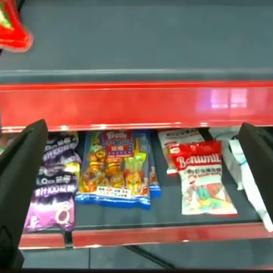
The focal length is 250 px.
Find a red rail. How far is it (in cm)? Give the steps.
Position in the image: (127, 102)
Endpoints: (181, 82), (182, 127)
Apparent size = √((182 − 181)² + (127 − 82)²) = 45 px
Physical size ≈ 3.8 cm
Depth = focal length × physical size ÷ apparent size = 250 × 3.8 ÷ 45 = 21.1 cm
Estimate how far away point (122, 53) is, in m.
0.217
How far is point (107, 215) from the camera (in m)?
0.527
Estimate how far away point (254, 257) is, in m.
0.841
